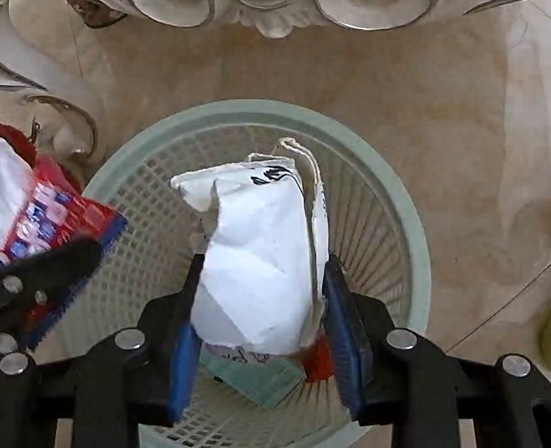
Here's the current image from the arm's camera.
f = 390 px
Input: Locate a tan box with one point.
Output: Tan box not visible
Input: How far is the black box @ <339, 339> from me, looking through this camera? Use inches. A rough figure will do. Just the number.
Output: Not in this picture
Input: which one closer to camera, the point at <473, 194> or the crumpled white paper wad @ <259, 258>?
Output: crumpled white paper wad @ <259, 258>
